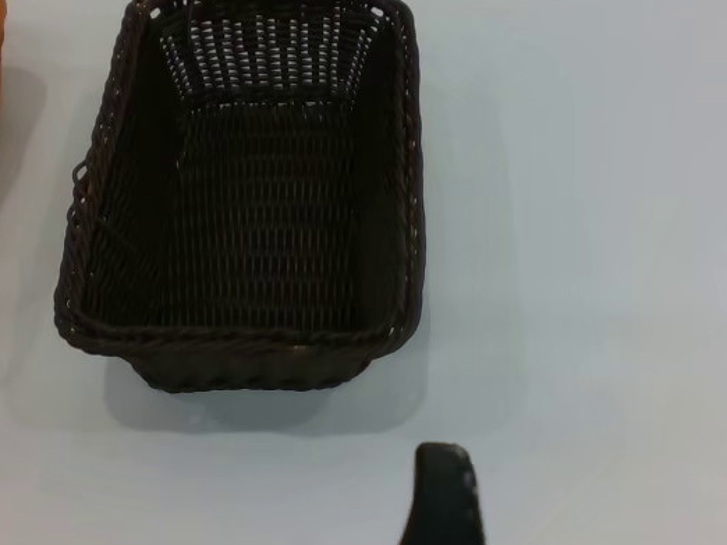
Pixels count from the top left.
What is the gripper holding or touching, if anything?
Nothing that can be seen
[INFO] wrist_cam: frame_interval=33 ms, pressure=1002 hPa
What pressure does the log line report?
1002 hPa
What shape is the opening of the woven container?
It is roughly rectangular with rounded corners.
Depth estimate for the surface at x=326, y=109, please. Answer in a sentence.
I'd say 62.9 cm.
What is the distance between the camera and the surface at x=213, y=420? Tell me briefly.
50.3 cm, roughly.
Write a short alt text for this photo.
An empty dark woven basket sits on a plain white surface, with a blurry dark gripper tip at the bottom edge.
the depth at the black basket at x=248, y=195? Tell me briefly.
Close to 58.5 cm.
